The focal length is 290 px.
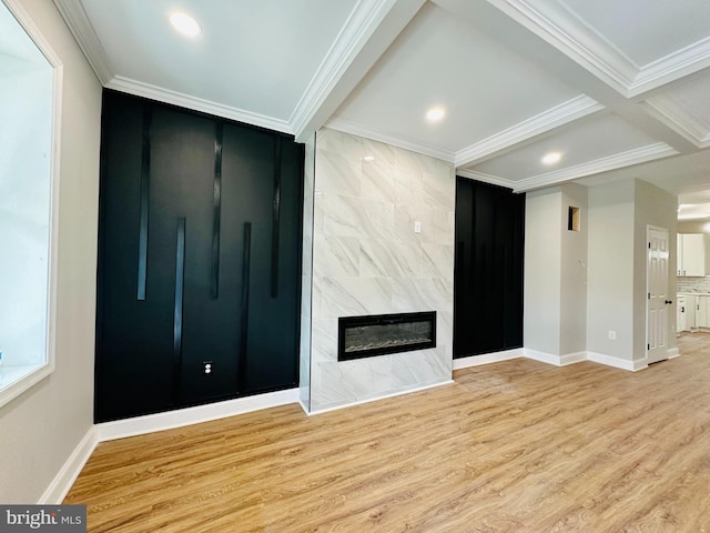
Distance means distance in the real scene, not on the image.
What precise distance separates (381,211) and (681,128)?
2751mm

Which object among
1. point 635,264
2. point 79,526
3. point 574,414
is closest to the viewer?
point 79,526

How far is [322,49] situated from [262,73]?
533 millimetres

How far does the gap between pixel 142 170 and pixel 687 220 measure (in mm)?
10919

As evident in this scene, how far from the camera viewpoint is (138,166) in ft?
7.64

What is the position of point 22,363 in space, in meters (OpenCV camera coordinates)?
(-1.69, 0.49, 1.47)

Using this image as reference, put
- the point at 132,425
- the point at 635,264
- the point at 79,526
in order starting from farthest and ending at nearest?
the point at 635,264
the point at 132,425
the point at 79,526

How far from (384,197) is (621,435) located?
2.98 m

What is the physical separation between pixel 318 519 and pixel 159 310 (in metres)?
1.92

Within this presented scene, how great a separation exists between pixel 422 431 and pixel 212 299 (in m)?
2.16

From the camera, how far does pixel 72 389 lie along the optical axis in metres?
1.84

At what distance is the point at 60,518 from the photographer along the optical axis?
150cm

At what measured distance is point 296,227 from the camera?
296 centimetres

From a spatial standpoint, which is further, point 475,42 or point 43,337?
point 475,42

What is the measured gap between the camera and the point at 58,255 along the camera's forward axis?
1611mm

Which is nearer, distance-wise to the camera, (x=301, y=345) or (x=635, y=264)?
(x=301, y=345)

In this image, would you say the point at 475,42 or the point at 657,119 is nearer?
the point at 475,42

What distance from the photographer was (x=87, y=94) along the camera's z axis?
1955 millimetres

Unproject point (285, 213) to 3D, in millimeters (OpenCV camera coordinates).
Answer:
(-697, -530, 2912)

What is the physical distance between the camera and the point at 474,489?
182 centimetres

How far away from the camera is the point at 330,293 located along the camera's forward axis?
2826 mm

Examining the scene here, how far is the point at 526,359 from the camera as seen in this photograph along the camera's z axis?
15.2 ft

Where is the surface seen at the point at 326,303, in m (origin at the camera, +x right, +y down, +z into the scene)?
(-0.27, 0.36, 2.81)
